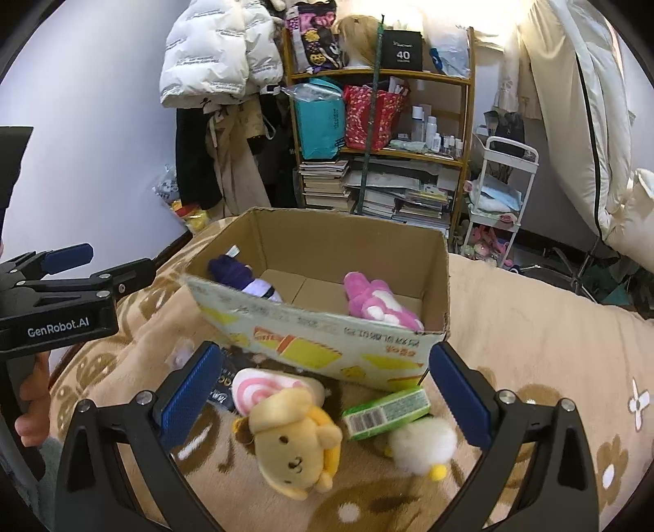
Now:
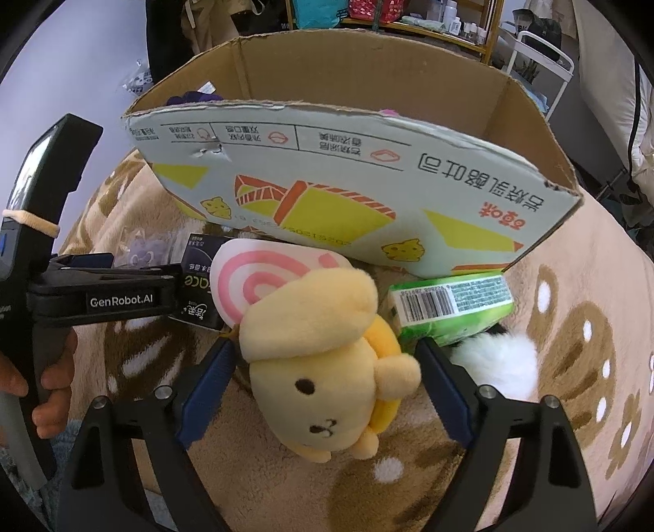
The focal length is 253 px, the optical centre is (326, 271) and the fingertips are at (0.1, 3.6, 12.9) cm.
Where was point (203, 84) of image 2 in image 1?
[231, 247]
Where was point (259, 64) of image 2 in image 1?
[270, 232]
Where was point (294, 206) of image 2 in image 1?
[288, 346]
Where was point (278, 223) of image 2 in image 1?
[279, 353]
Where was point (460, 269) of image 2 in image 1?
[393, 381]
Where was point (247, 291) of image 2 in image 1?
[253, 399]
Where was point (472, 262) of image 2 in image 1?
[398, 376]
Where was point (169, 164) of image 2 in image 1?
[212, 309]
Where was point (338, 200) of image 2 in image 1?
[311, 346]
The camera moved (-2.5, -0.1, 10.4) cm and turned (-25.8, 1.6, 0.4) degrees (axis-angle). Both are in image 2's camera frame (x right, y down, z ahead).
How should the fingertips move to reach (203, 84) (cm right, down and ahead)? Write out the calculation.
In image 1: (231, 247)
Lens distortion: too large to triangulate
Estimated depth: about 14.5 cm
Right of the camera: about -10.0 cm
Down from the camera: about -15.2 cm
Offset = (right, down, depth) - fingertips = (-10.0, -15.2, 14.5) - (0.1, 3.6, 12.9) = (-10.1, -18.8, 1.6) cm
Between the fingers? no
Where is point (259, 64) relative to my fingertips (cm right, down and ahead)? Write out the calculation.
In image 1: (270, 232)
Lens distortion: too large to triangulate
Estimated depth: about 17.1 cm
Right of the camera: about -6.2 cm
Down from the camera: about -19.5 cm
Offset = (right, down, depth) - fingertips = (-6.2, -19.5, 17.1) - (0.1, 3.6, 12.9) = (-6.3, -23.1, 4.2) cm
Between the fingers? no
